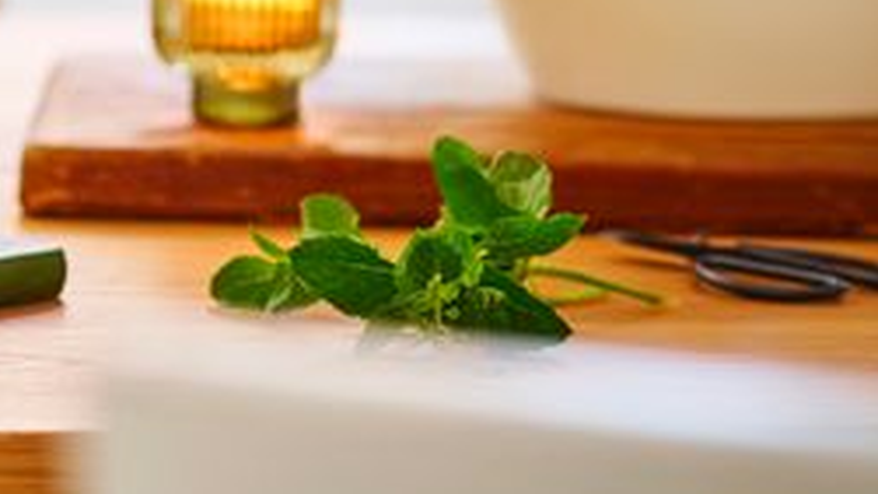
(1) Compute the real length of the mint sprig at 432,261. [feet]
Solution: Around 0.4 feet
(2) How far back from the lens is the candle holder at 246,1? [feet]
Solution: Around 5.8 feet
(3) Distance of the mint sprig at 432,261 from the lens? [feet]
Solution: Around 4.7 feet
